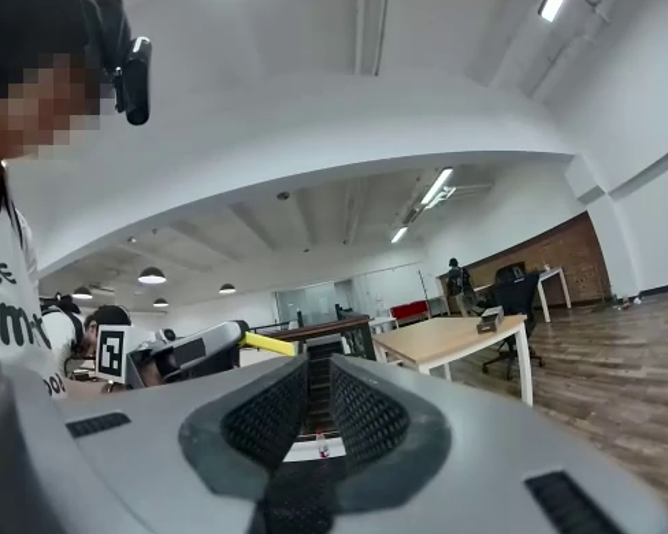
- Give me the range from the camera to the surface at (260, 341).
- Looks like 21 centimeters.
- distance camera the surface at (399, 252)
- Estimated at 636 centimeters.
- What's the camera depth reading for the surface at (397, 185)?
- It's about 441 centimeters away.
